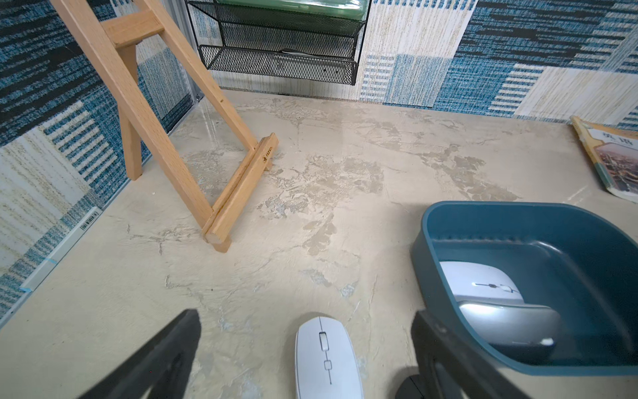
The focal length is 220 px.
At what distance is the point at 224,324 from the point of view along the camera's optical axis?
23.5 cm

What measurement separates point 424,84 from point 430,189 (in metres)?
0.303

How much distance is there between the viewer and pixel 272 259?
28.4 centimetres

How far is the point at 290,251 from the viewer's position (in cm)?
29.2

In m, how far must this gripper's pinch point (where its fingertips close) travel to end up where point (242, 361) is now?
0.170

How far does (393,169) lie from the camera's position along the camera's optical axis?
40.6cm

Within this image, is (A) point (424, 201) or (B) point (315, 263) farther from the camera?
(A) point (424, 201)

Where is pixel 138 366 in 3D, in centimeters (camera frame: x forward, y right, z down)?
(6.4, -4.9, 4.7)

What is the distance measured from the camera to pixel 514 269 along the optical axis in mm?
284

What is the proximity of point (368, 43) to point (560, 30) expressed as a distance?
37.9 cm

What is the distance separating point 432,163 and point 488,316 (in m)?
0.274

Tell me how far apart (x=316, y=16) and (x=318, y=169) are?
0.249m

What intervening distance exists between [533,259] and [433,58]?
427 millimetres

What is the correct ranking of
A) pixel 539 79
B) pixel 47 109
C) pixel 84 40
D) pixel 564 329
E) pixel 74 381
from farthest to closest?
pixel 539 79 > pixel 47 109 > pixel 564 329 > pixel 74 381 > pixel 84 40

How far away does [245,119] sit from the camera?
1.619 feet

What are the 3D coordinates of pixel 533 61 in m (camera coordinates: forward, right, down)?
(0.488, 0.493, -0.270)

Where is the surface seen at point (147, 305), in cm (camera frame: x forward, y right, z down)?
(24.4, -17.6, 11.5)

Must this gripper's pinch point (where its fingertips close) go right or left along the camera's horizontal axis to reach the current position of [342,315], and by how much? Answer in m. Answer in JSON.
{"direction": "right", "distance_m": 0.037}

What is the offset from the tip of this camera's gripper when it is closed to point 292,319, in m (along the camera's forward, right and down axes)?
(0.146, -0.017, 0.077)

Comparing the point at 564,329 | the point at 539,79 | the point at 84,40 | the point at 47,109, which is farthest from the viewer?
the point at 539,79

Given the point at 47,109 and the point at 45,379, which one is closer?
the point at 45,379

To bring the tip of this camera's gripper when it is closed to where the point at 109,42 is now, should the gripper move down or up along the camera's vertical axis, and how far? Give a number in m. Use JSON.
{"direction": "up", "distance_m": 0.170}

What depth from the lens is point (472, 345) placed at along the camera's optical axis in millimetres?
180

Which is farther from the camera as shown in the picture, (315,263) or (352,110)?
(352,110)

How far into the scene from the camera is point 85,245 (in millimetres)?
287

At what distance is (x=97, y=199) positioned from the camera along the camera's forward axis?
37.6 cm

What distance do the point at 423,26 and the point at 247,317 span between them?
0.602 meters
